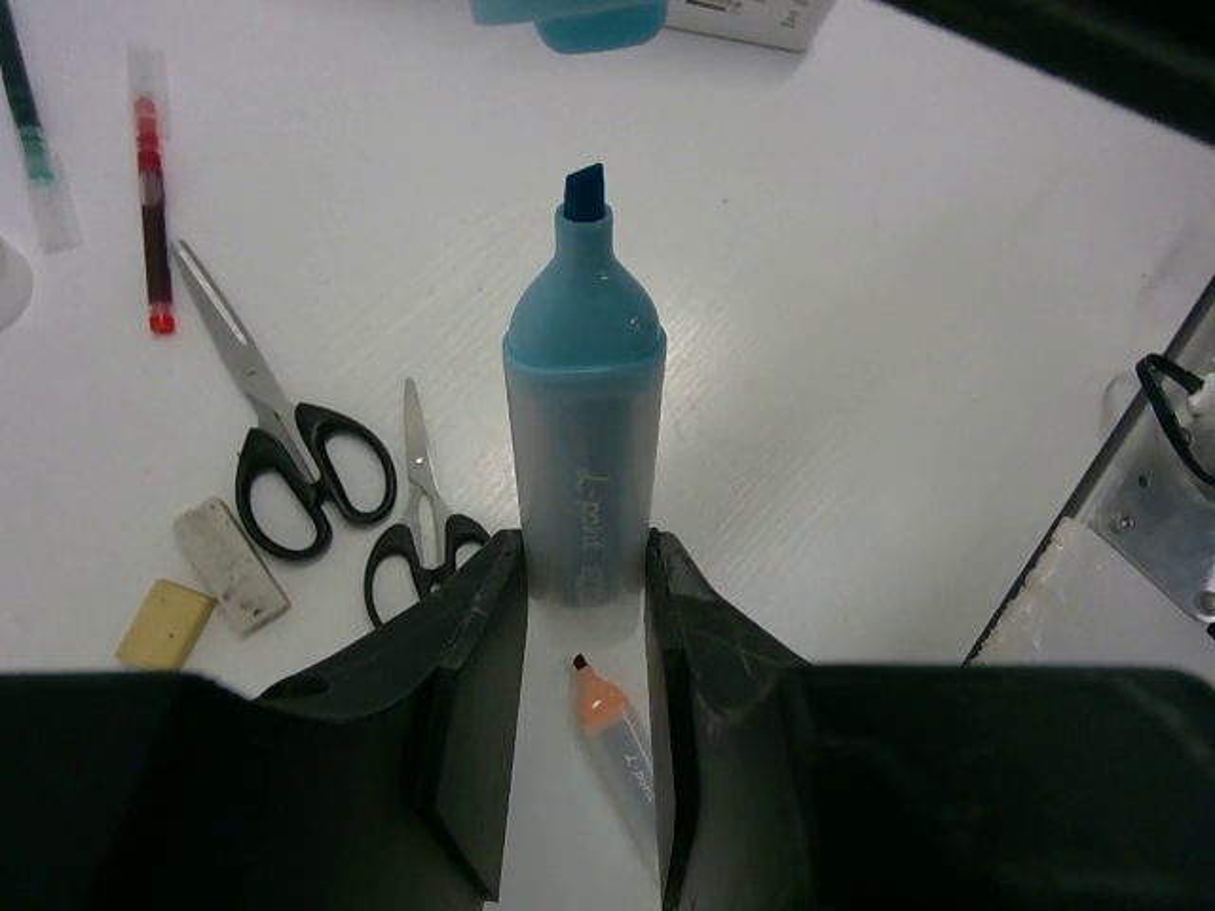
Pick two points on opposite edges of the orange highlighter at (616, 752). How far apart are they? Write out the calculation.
Physical size ≈ 2.1 cm
Opposite edges: (595, 762), (640, 742)
Size in the image = √((640 − 595)² + (762 − 742)²) = 49 px
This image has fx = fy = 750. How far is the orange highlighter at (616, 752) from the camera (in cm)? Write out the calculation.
Depth = focal length × physical size / size in the image = 750 × 2.1 / 49 = 32.1 cm
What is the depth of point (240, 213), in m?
0.336
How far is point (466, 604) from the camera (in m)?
0.103
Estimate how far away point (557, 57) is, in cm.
38.5
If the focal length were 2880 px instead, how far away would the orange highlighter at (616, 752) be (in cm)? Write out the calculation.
Depth = focal length × physical size / size in the image = 2880 × 2.1 / 49 = 123.4 cm
